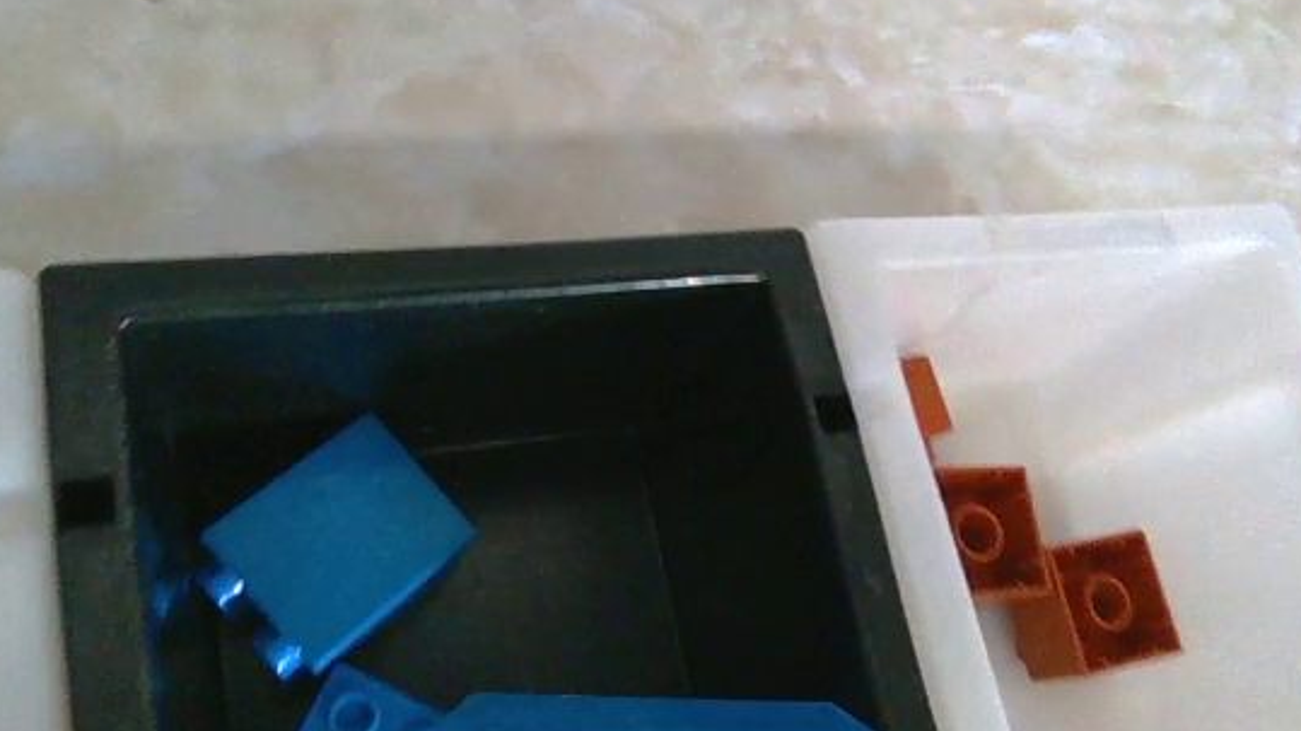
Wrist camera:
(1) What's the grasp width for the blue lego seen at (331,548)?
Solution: About 0.038 m across.
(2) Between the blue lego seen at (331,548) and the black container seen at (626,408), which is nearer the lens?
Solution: The blue lego, I think.
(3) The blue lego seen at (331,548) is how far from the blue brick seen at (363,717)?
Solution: Roughly 0.032 m.
